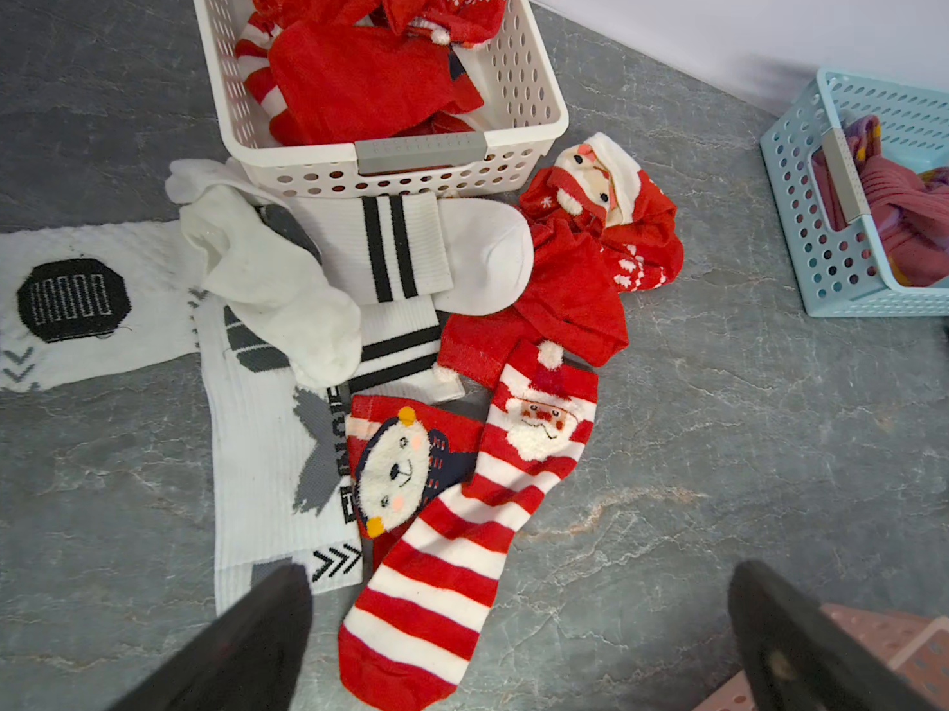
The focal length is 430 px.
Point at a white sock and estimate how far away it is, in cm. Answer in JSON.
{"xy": [262, 273], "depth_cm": 25.5}
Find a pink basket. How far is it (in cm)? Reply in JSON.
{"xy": [922, 647], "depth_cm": 28.1}
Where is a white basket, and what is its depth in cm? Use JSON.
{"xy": [335, 176], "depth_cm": 27.4}
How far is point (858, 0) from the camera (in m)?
0.413
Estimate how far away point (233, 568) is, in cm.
24.8
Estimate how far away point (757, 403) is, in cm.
37.9
